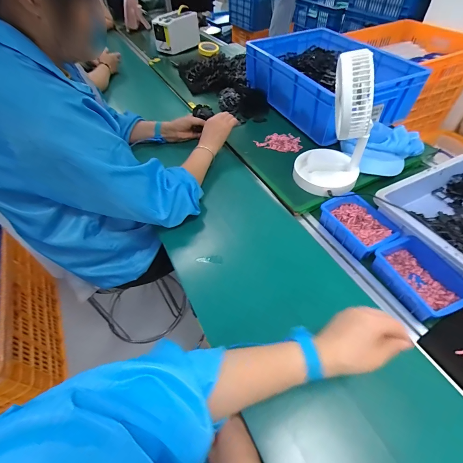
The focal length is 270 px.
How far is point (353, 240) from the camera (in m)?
0.57
